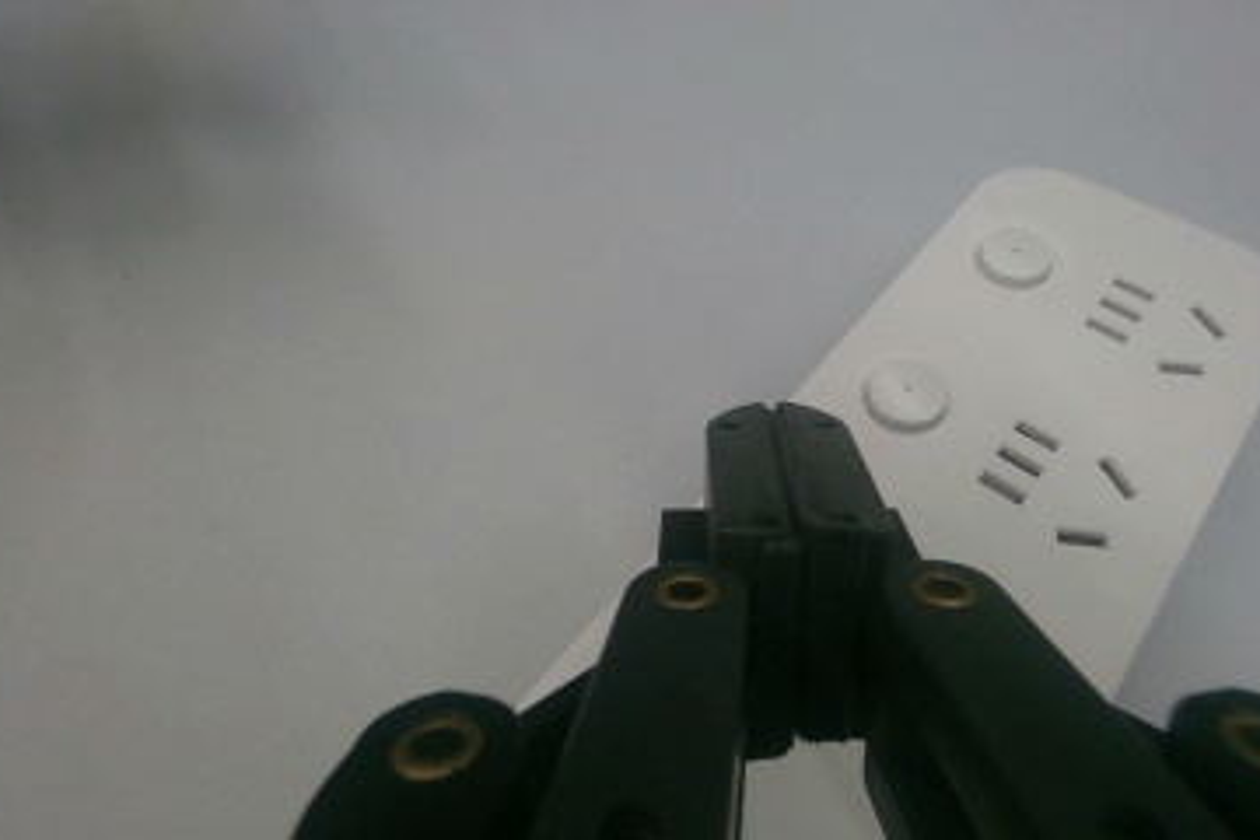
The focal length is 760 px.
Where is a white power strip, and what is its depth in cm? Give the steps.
Location: (1069, 376)
Edge pixels: (912, 264), (1213, 498)
Apparent size = √((1213 − 912)² + (498 − 264)²) = 381 px
Actual size ≈ 6.8 cm
Distance = focal length × actual size / apparent size = 760 × 6.8 / 381 = 13.6 cm
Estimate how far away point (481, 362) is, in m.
0.189
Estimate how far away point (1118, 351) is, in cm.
14.2
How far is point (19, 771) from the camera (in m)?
0.141
